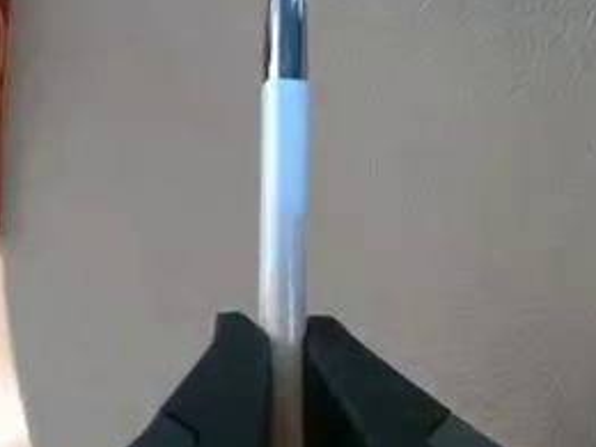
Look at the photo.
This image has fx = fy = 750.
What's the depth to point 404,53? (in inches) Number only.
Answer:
5.9
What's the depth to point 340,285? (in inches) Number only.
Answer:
6.3
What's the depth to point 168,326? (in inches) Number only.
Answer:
8.2
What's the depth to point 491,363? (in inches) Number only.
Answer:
5.2
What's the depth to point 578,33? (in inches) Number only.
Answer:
4.9
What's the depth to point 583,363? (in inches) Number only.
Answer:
4.8
